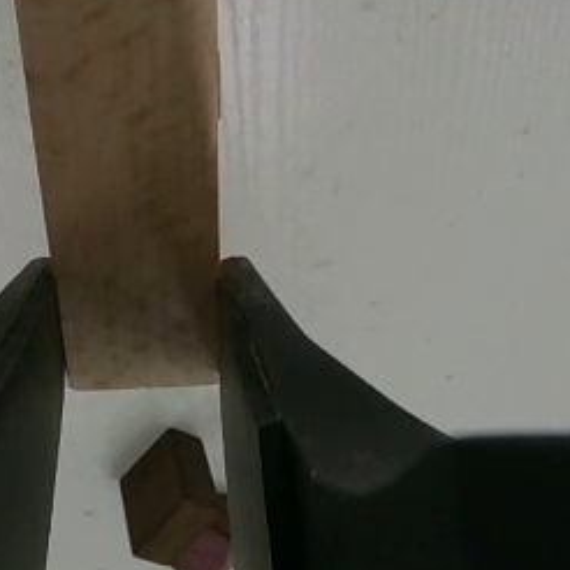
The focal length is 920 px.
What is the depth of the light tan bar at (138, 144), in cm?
12.1
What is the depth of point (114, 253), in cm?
13.2
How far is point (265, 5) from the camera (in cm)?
22.6
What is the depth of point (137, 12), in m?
0.11
